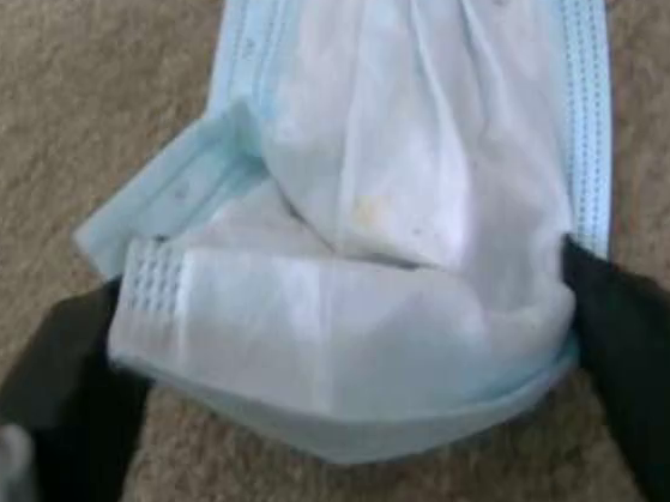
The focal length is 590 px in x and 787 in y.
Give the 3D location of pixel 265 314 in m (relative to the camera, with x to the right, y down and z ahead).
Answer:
(-0.013, 0.009, 0.106)

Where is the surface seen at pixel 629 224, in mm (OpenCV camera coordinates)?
(68, -4, 136)

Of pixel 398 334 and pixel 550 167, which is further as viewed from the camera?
pixel 550 167

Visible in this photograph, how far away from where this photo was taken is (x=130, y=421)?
11.0 cm

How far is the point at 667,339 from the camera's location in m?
0.10

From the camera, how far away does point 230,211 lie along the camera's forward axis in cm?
13.4

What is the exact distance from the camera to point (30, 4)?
0.573ft

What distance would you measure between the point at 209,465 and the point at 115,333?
0.132 ft

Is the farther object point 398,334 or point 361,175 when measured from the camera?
point 361,175

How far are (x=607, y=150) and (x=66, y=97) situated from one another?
0.454 feet

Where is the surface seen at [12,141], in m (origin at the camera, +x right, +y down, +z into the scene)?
(-0.088, -0.022, 0.157)

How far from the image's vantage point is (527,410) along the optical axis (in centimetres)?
12.5

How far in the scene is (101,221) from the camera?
0.454ft

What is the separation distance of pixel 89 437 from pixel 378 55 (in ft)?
0.29

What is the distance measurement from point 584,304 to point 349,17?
7.3cm

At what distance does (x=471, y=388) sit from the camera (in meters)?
0.11

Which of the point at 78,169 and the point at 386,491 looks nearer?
the point at 386,491

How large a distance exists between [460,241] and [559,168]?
3.2 centimetres

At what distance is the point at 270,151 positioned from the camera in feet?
0.45

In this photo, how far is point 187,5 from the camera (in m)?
0.17

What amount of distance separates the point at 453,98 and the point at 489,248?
28mm
